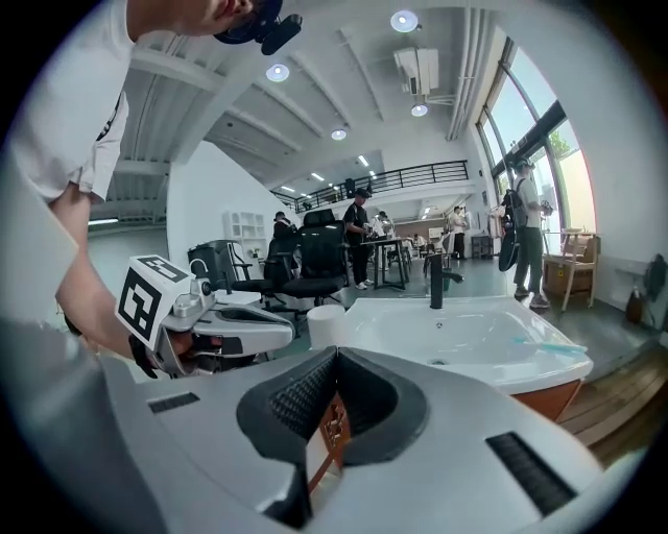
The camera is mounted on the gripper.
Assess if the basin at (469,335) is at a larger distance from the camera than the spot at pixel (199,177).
no
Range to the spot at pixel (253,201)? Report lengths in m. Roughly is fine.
4.07 m from the camera.
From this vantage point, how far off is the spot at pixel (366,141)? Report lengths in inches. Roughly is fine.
230 in from the camera.
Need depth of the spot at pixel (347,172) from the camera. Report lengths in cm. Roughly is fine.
I'd say 733 cm.
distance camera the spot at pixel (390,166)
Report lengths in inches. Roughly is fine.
It's 229 in away.
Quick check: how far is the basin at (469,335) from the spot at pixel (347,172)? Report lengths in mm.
Just about 8622 mm.
